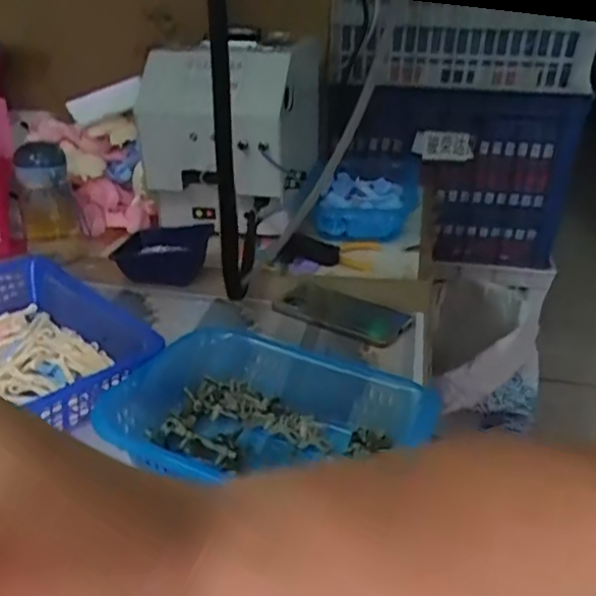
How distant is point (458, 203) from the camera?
1.401 meters

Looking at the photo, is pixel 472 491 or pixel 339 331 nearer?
pixel 472 491

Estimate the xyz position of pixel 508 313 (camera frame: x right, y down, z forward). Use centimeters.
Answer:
(37.6, 2.8, 111.9)

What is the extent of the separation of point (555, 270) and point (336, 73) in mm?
686

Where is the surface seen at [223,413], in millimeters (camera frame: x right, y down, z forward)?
(-70, 107, 582)

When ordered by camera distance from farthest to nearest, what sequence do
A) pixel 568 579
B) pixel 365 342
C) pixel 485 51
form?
1. pixel 485 51
2. pixel 365 342
3. pixel 568 579

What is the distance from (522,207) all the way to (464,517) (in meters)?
1.213

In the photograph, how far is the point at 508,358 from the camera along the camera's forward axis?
106.0 cm

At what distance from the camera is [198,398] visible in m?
0.592

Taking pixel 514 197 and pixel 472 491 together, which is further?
pixel 514 197

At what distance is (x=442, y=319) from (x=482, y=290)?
10.2 centimetres

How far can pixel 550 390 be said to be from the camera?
1.813 m

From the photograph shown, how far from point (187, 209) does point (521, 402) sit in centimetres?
65.7

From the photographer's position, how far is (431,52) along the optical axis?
119.5cm

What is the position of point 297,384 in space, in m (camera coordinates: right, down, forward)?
(0.000, 0.083, 0.599)

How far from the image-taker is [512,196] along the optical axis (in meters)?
1.400

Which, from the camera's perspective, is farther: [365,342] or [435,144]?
[435,144]

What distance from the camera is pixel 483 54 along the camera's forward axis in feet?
3.805

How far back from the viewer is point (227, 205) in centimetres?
60.3

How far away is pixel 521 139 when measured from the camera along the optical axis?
1.306m

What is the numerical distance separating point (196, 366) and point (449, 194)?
0.931 metres

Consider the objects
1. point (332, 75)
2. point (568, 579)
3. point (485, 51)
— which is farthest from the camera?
point (332, 75)

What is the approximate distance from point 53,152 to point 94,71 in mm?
397
